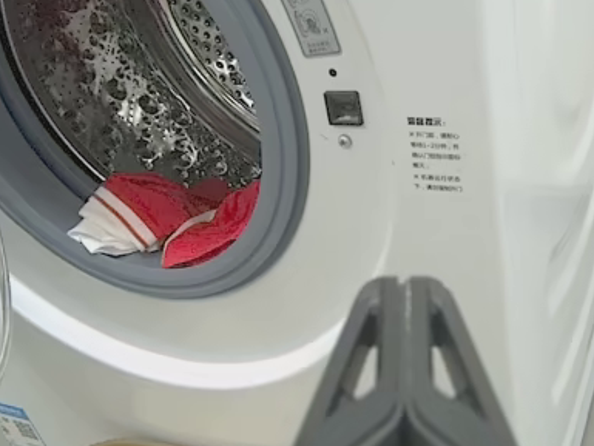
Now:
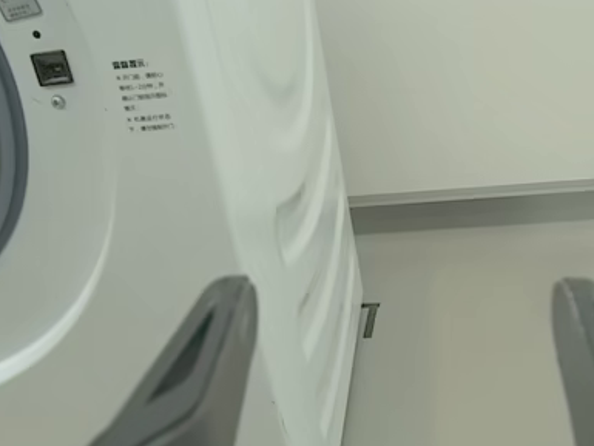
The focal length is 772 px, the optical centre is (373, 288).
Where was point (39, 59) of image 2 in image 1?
[332, 97]
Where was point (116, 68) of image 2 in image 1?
[410, 123]
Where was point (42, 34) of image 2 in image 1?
[338, 73]
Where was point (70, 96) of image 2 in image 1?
[358, 138]
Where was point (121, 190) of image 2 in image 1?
[394, 237]
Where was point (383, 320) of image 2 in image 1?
out of view
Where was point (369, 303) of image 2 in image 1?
out of view
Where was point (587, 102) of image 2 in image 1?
out of view
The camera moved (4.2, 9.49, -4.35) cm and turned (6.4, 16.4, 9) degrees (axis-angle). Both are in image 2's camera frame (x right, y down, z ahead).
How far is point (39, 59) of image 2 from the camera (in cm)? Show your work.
Match in image 1: (332, 97)
Lens distortion: small
With the camera's turn undone = (332, 97) rotated by (-6.4, -16.4, -9) degrees = (80, 205)
Shift in y = 205 - 59 = 146 px
Pixels from centre = 205 - 288 = -83 px
Depth = (focal length × move down - pixels from centre × move ahead) / shift = (772 × 9.49 - (-83) × (-4.35)) / 146 = (7326.28 - 361.05) / 146 = 6965.23 / 146 = 47.7 cm
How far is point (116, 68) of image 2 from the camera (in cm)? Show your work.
Match in image 1: (410, 123)
Lens distortion: small
With the camera's turn undone = (410, 123) rotated by (-6.4, -16.4, -9) degrees = (167, 222)
Shift in y = 222 - 68 = 154 px
Pixels from centre = 222 - 288 = -66 px
Depth = (focal length × move down - pixels from centre × move ahead) / shift = (772 × 9.49 - (-66) × (-4.35)) / 154 = (7326.28 - 287.1) / 154 = 7039.18 / 154 = 45.7 cm
